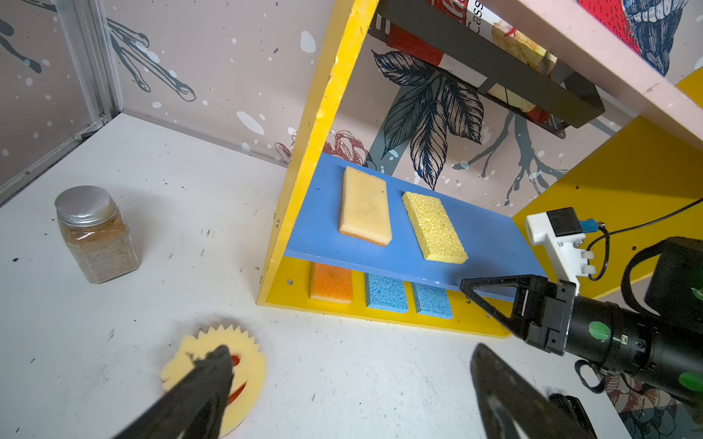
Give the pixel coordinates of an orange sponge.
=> <330, 282>
